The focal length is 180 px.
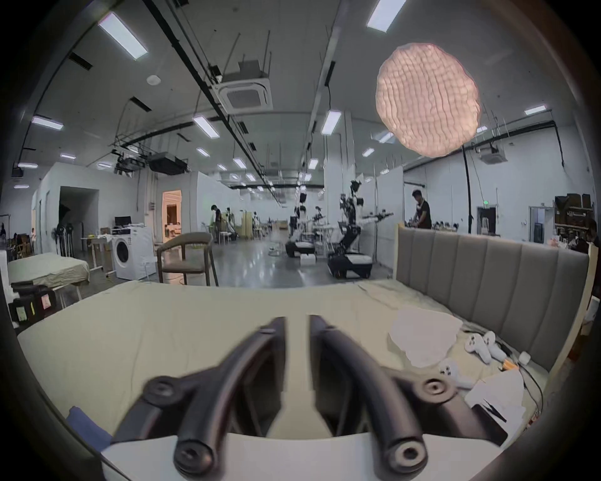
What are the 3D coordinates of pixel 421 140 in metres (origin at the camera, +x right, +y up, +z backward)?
(0.871, 0.729, -0.960)

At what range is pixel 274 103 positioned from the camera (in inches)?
194.75

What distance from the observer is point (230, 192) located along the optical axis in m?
7.816

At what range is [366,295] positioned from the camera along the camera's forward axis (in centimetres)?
89.3

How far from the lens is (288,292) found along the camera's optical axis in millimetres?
984

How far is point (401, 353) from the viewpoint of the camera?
0.430 meters

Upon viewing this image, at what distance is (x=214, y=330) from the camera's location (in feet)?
1.852

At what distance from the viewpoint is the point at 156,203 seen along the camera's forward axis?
616.7 centimetres

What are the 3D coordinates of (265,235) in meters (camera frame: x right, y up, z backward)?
(-1.527, 0.259, -7.609)

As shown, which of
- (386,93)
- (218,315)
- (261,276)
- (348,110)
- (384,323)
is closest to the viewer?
(384,323)

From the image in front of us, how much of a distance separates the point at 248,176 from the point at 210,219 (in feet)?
8.852

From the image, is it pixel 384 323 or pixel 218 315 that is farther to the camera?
pixel 218 315

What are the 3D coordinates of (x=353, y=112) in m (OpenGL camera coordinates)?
(1.962, 4.778, -5.328)

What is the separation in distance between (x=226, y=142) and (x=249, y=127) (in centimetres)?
112.3

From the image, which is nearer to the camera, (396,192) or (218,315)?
(218,315)

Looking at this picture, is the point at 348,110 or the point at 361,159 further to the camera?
the point at 361,159

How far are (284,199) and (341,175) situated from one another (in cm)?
291.7

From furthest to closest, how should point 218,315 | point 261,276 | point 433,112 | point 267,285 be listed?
point 261,276, point 267,285, point 433,112, point 218,315

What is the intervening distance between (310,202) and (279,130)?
11.504ft

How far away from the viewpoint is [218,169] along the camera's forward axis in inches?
293.40

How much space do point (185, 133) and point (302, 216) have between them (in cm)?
636.2

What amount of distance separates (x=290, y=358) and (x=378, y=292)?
0.659 m

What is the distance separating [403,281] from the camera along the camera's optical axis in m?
1.001
